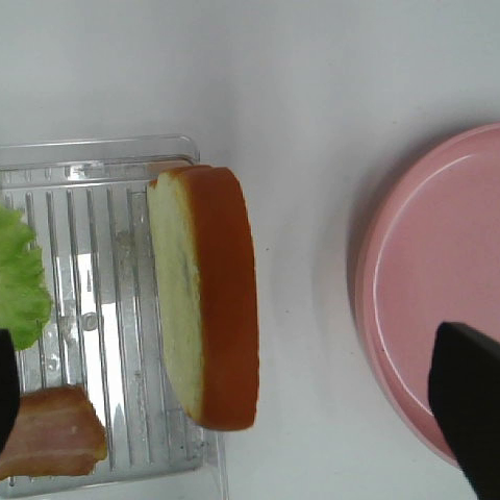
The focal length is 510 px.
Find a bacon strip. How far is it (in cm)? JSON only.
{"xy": [57, 434], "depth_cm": 28.7}
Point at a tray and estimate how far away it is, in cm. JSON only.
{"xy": [78, 192], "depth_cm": 29.6}
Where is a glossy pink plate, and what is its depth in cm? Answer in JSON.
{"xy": [460, 247], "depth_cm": 32.0}
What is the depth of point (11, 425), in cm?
11.8
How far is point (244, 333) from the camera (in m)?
0.17
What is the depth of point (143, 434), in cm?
29.8
